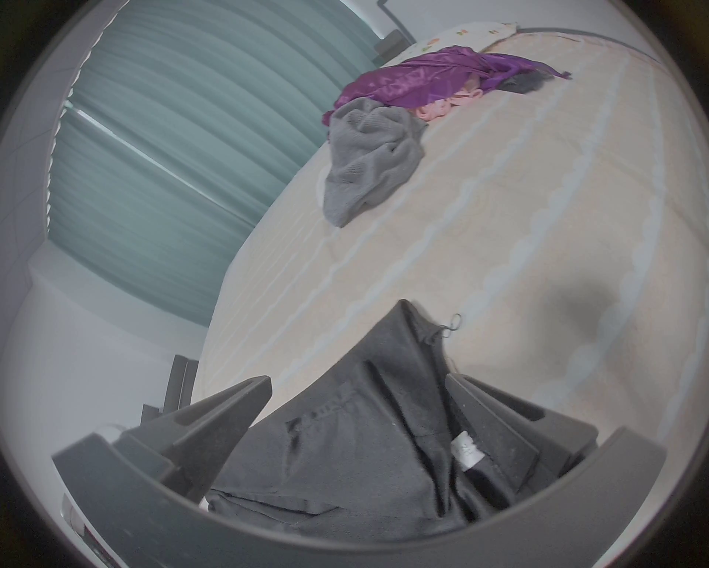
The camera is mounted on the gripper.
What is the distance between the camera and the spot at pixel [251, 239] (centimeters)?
98.4 centimeters
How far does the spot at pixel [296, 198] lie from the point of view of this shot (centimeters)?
63.7 centimeters
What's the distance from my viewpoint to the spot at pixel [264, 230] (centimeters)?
78.0 centimeters
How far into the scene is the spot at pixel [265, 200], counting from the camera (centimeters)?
130.9 centimeters
